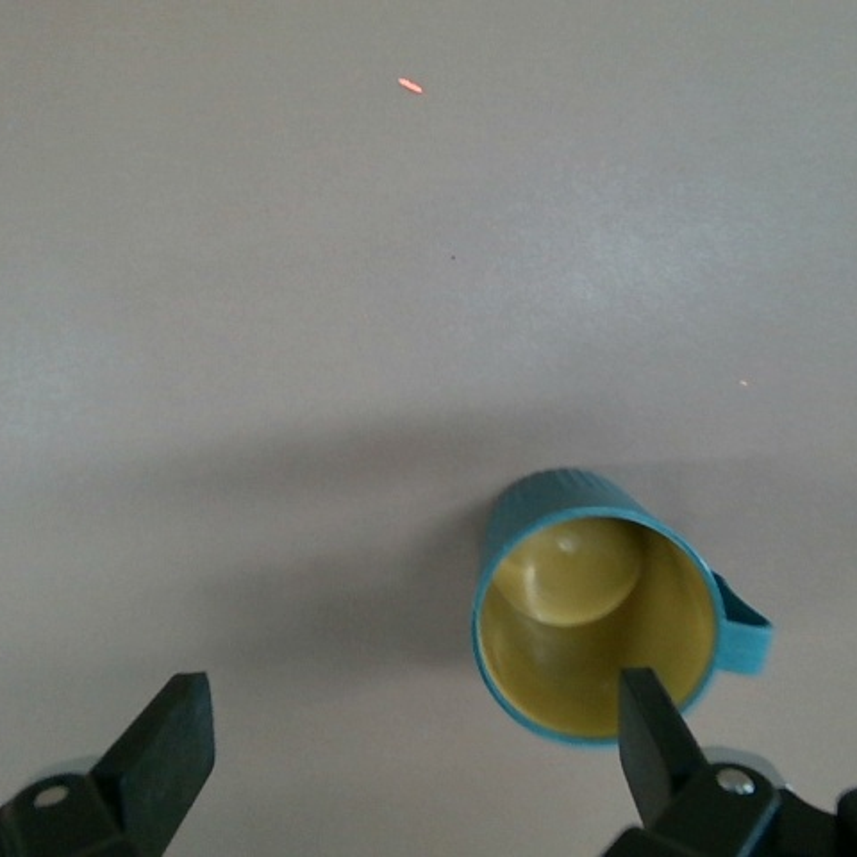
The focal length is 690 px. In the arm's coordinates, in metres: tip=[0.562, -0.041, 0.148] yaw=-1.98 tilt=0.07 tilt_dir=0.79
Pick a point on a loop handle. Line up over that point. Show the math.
Loop handle: pixel (745, 631)
Going straight down, the gripper lands at: (455, 532)
Error right in the image ≈ 0.101 m
Error up in the image ≈ -0.015 m
Image right, in the arm's axes = (cos(yaw), sin(yaw)) = (cos(-1.98), sin(-1.98)) = (-0.398, -0.917)
Image up, in the arm's axes = (-sin(yaw), cos(yaw)) = (0.917, -0.398)
Move = error right × image right + error up × image up = 0.101 × (-0.398, -0.917) + (-0.015) × (0.917, -0.398) = (-0.054, -0.087) m
New position = tip + move = (0.562, -0.041) + (-0.054, -0.087) = (0.508, -0.128) m
Length of the move = √((-0.054)² + (-0.087)²) = 0.102 m
Lined up before the move (within 0.02 m)? 0.102 ≥ 0.02, so no
